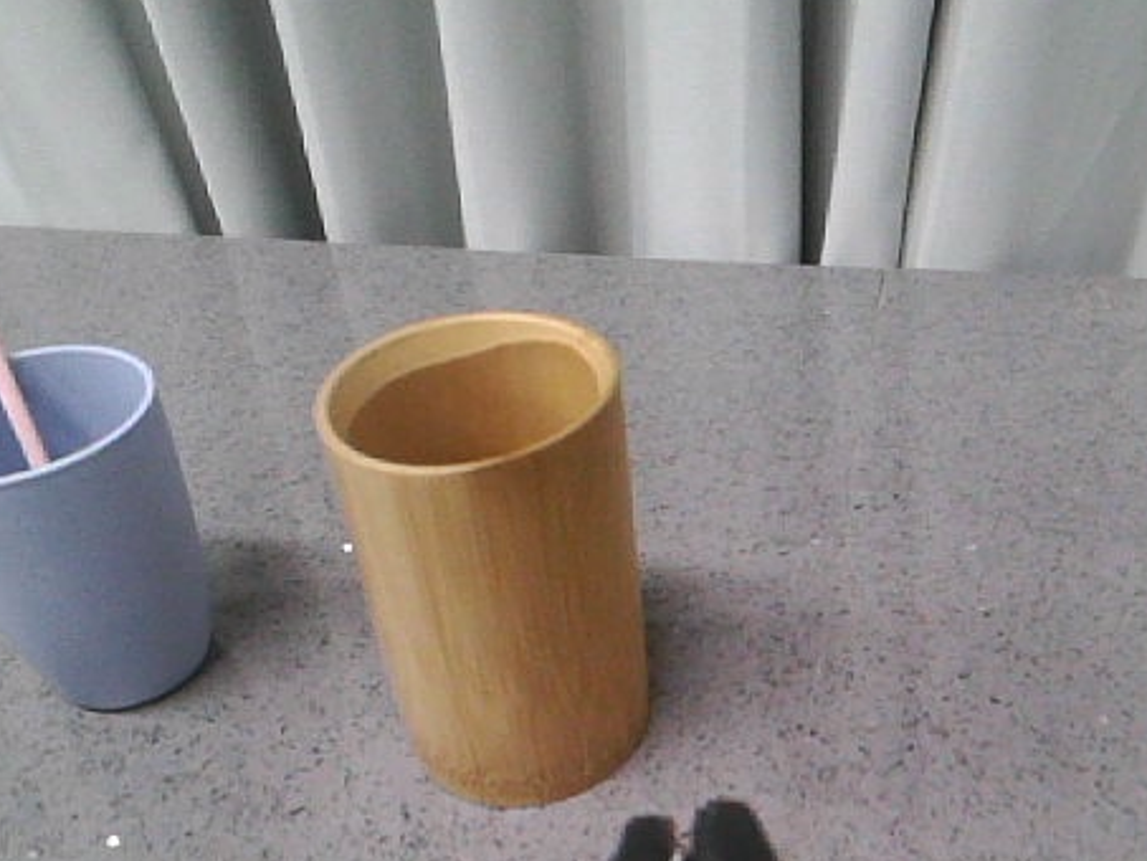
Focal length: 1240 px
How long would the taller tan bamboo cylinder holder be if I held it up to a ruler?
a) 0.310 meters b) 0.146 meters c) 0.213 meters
b) 0.146 meters
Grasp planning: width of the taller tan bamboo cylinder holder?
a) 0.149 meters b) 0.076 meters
b) 0.076 meters
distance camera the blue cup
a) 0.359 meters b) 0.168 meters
a) 0.359 meters
